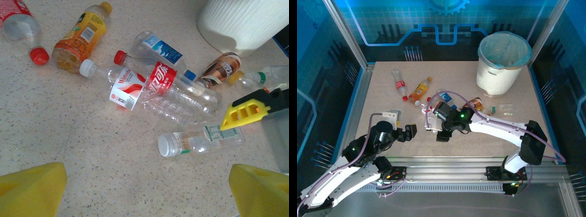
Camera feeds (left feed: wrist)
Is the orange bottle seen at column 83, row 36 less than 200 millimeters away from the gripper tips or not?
Nope.
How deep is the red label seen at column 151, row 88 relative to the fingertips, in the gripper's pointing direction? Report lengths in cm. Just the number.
26.6
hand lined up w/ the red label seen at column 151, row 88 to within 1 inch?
Nope.
